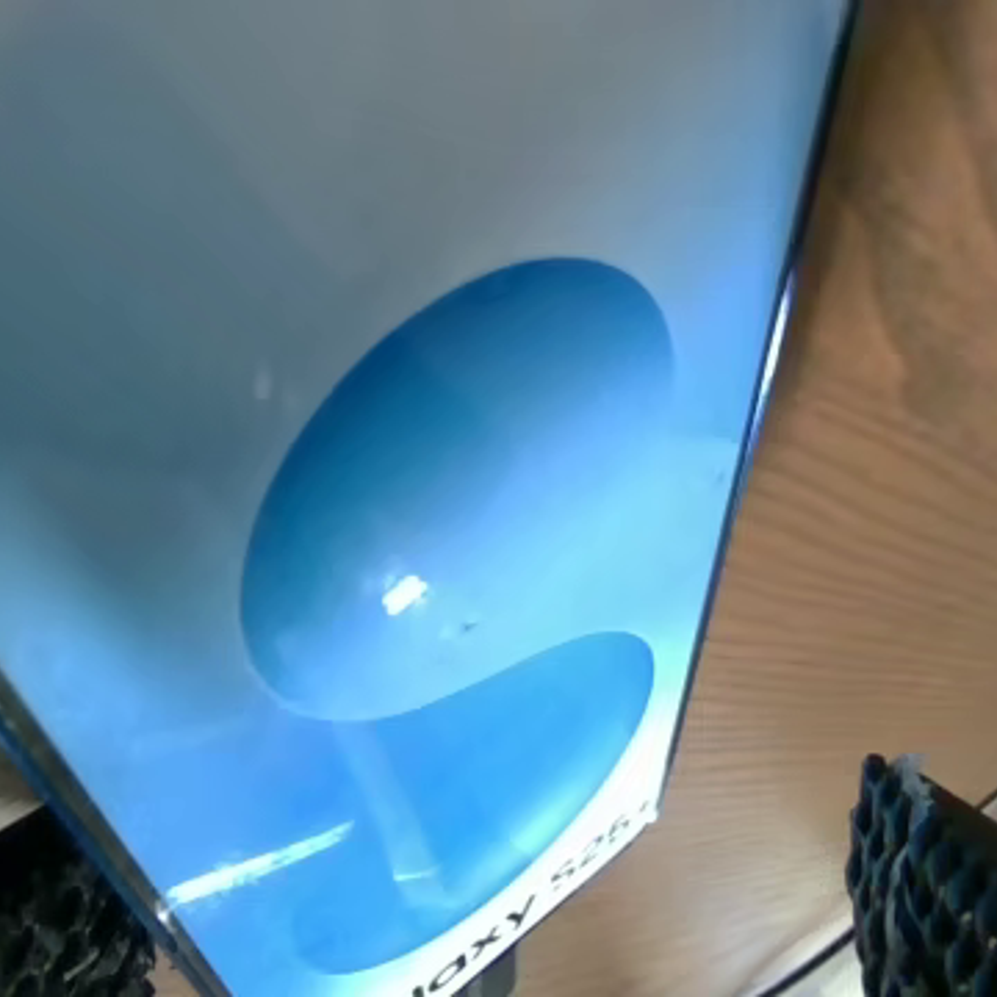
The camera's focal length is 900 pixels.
- Could you estimate how far the phone at (x=228, y=317) is from the fingertips of the gripper? Answer in a sentence.
- Distance is 2.5 inches.
